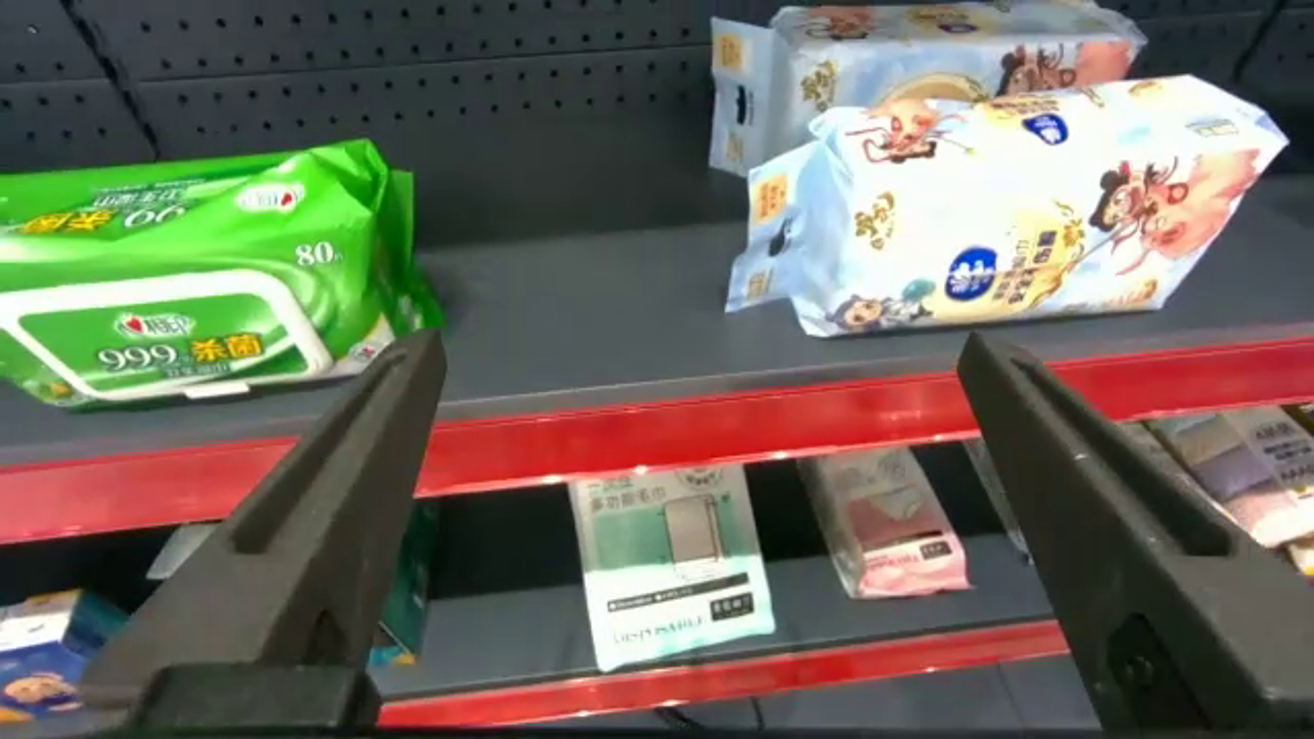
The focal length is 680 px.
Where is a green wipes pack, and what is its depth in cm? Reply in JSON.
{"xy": [198, 278], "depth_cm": 27.6}
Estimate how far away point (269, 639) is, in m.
0.072
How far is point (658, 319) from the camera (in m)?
0.377
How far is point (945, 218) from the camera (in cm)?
29.8
